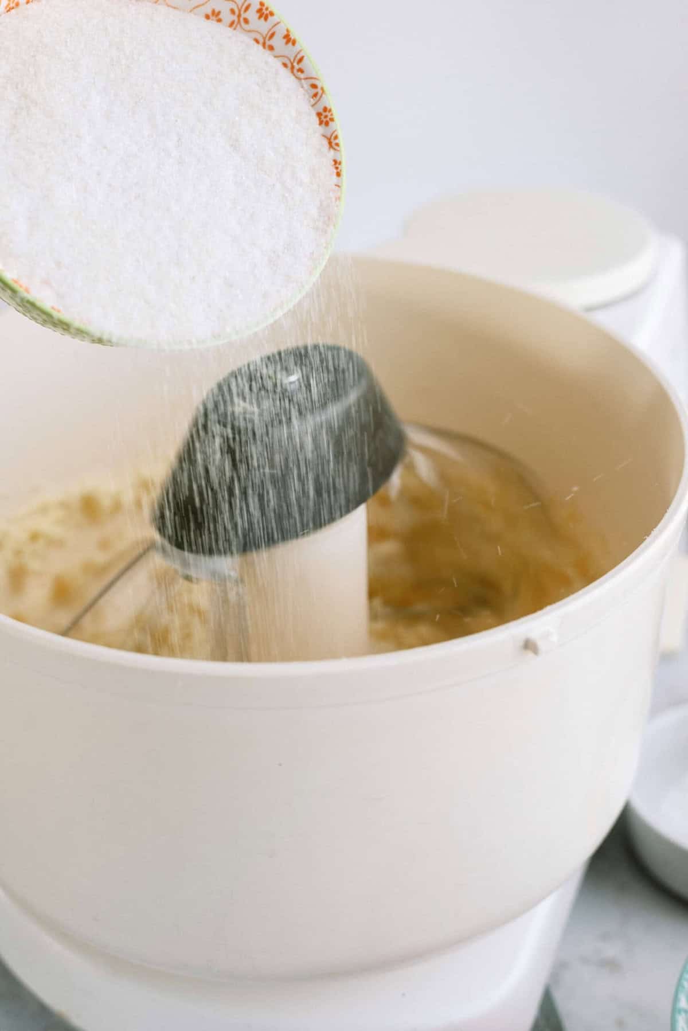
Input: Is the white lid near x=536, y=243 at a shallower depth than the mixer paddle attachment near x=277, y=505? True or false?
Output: false
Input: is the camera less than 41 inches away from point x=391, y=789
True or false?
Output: true
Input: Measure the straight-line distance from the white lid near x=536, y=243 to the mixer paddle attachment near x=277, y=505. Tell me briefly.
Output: Around 11.0 inches.
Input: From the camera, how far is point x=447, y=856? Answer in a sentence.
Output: I'd estimate 21.0 inches.
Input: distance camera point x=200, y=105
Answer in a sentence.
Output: That's 23.5 inches.
